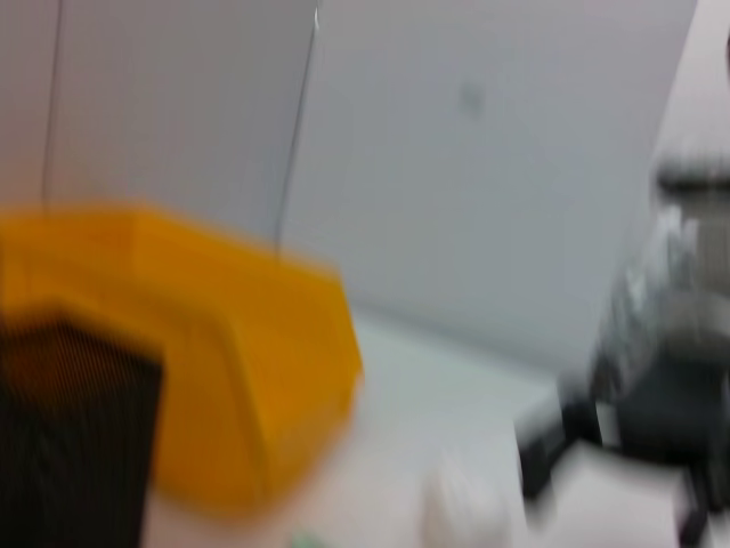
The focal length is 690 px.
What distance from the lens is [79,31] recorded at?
0.483 metres

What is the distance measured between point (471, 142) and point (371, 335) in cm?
25.4

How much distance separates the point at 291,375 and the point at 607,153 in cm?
46.9

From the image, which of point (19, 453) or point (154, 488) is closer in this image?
point (19, 453)

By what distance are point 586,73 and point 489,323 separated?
30.1 centimetres

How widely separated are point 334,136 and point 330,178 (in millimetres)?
52

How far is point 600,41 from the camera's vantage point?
75.6cm

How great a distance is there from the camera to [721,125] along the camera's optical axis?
2.099 metres

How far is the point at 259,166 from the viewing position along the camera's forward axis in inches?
31.27

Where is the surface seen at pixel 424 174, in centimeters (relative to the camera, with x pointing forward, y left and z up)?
(83.3, -8.1, 12.4)

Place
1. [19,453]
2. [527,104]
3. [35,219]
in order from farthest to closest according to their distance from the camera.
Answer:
[527,104], [35,219], [19,453]

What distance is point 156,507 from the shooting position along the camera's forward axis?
0.412 meters

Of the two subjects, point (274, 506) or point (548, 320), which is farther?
point (548, 320)

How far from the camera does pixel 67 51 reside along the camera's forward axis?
47.8 cm

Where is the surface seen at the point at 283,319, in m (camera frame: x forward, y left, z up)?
(0.513, 0.055, -0.031)

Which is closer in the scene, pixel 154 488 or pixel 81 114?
pixel 154 488

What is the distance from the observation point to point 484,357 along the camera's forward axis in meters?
0.841

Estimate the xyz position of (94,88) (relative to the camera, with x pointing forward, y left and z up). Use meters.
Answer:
(0.510, 0.191, 0.137)

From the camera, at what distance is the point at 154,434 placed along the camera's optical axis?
0.329m

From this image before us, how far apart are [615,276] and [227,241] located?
47.1 centimetres

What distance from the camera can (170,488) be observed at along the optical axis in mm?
420

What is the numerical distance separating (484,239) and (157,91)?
1.355ft

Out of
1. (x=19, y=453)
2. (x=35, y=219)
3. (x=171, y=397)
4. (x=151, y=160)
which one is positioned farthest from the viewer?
(x=151, y=160)
